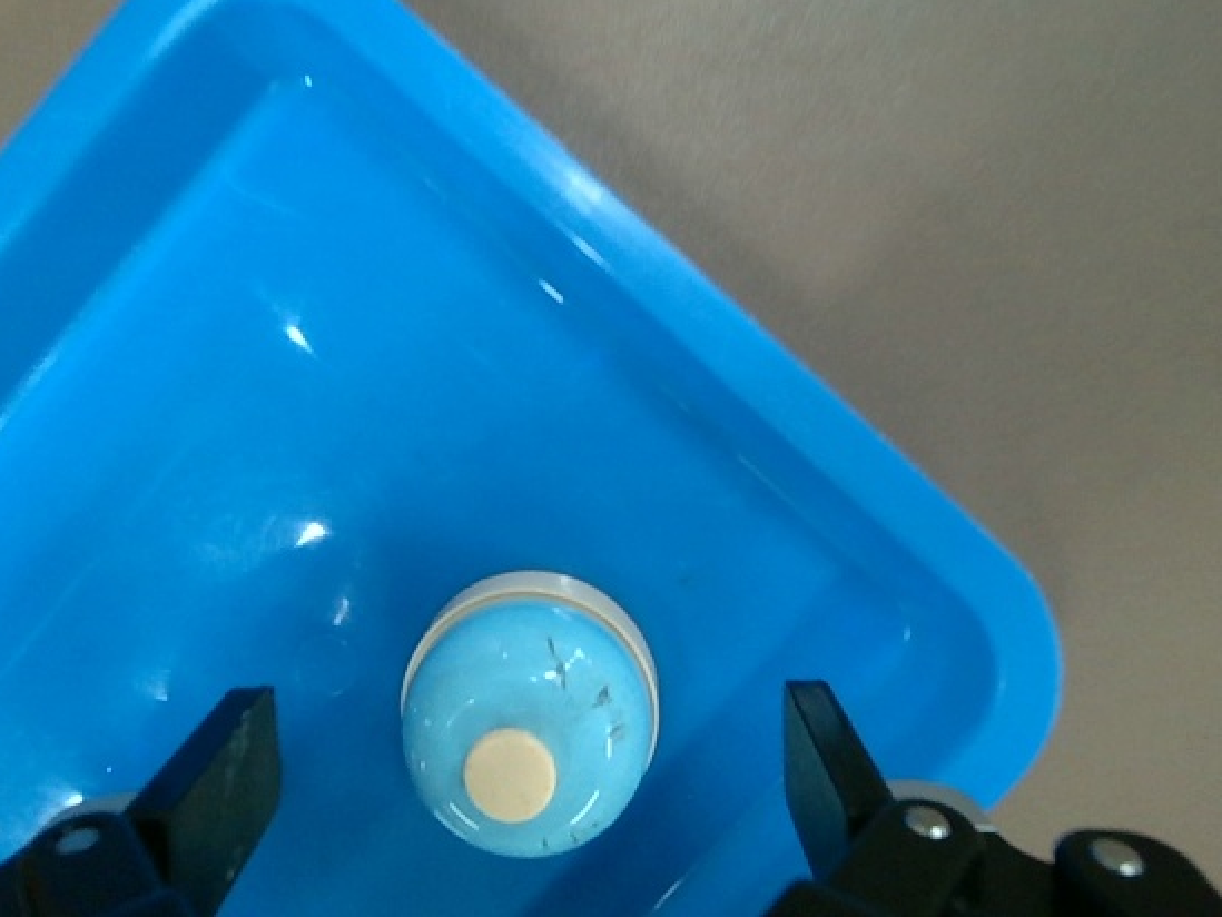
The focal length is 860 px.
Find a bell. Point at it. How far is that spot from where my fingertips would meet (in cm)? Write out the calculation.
Where the fingertips would meet: at (528, 699), depth ≈ 16.4 cm
Bell: at (528, 717), depth ≈ 19.0 cm
Ahead = object depth - fingertip depth = 19.0 - 16.4 = 2.6 cm
Right of the fingertips ≈ -0.2 cm
Down from the fingertips ≈ 1.4 cm
Straight-line distance = √(ahead² + right² + down²) = √(2.6² + (-0.2)² + 1.4²) = 3.0 cm
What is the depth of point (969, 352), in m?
0.219
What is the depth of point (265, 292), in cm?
22.3
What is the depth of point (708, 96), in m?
0.217
